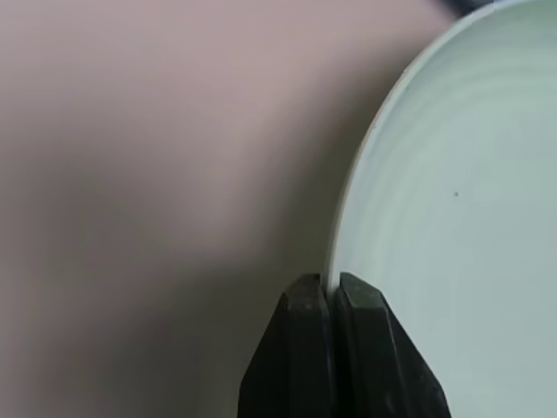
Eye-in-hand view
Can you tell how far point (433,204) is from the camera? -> 15.4 centimetres
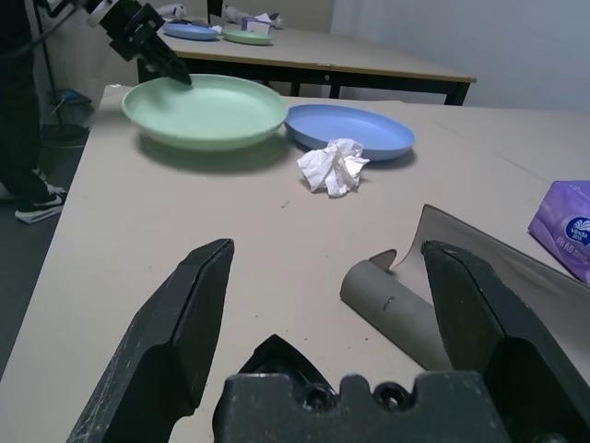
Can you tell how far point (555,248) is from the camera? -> 32.7 centimetres
